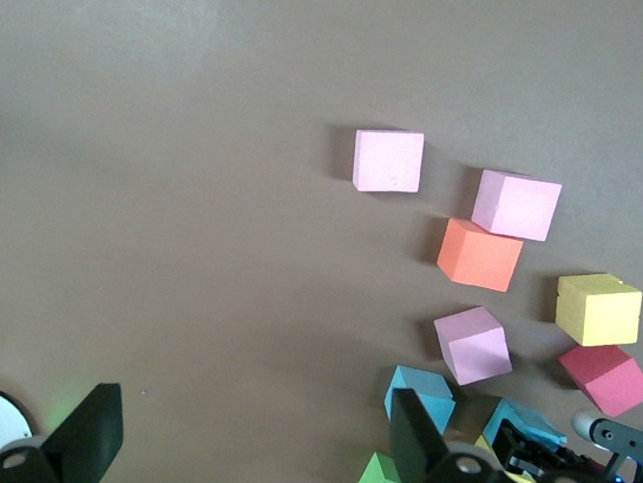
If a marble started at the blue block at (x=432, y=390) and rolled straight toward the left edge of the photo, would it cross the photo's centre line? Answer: yes
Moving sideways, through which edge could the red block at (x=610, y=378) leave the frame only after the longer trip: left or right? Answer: left
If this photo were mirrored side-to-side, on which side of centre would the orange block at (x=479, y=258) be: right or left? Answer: left
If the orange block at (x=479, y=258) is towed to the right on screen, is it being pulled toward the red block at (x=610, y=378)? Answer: yes
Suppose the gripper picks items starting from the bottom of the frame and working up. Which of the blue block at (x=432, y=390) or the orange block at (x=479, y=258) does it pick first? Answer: the blue block
